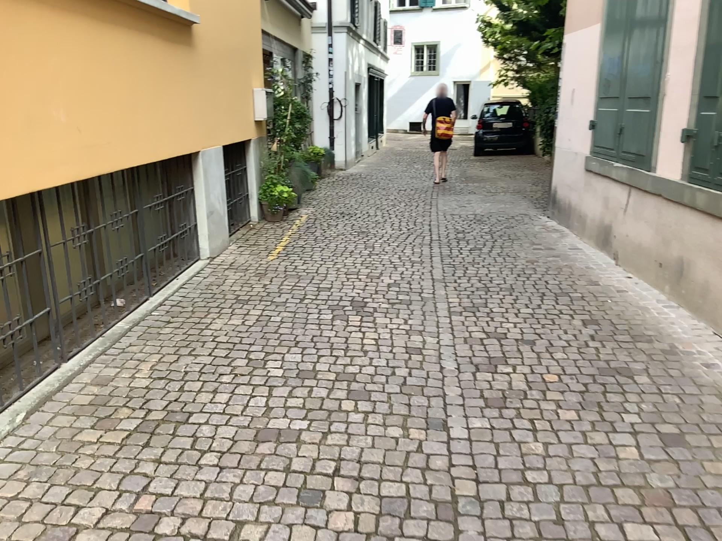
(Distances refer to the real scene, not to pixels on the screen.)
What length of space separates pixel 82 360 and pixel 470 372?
2179 mm

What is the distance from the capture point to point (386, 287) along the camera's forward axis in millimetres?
4848

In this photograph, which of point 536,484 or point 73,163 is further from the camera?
point 73,163

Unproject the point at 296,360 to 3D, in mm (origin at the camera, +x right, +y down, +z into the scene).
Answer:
(-339, 519, 3459)

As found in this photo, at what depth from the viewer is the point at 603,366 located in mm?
3369

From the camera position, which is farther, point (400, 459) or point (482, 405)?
point (482, 405)

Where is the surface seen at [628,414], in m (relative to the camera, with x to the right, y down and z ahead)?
(1.31, 0.68, 2.86)

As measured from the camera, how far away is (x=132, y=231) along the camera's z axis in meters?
4.11

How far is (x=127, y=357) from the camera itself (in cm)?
344

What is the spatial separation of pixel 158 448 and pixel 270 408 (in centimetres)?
56

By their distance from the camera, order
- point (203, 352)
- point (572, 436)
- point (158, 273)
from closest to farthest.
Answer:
1. point (572, 436)
2. point (203, 352)
3. point (158, 273)

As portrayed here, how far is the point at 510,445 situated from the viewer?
2641 millimetres

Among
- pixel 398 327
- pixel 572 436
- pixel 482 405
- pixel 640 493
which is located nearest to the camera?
pixel 640 493

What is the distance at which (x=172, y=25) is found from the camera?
450 cm

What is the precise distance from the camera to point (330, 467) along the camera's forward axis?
247 cm

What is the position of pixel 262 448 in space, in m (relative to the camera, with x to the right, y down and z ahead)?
(-0.40, 0.77, 2.60)

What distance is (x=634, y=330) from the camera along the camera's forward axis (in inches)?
153

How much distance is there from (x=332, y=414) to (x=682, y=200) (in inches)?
119

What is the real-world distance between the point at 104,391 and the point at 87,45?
1.88 meters

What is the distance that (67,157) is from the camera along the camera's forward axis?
10.2ft

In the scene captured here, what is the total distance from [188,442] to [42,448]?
61cm

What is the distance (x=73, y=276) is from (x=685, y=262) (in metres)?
4.00

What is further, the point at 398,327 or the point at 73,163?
the point at 398,327
